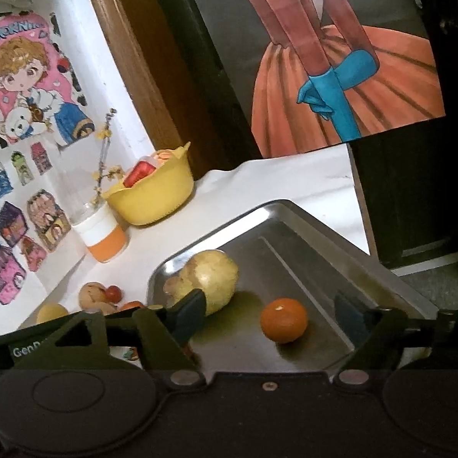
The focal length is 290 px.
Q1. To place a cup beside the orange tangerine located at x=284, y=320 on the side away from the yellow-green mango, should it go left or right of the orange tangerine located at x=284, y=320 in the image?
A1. right

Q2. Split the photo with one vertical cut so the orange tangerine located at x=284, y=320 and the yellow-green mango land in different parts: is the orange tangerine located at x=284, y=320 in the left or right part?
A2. right

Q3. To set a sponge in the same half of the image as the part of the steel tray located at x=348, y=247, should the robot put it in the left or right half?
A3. right

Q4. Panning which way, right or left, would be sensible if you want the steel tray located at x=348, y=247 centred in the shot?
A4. right

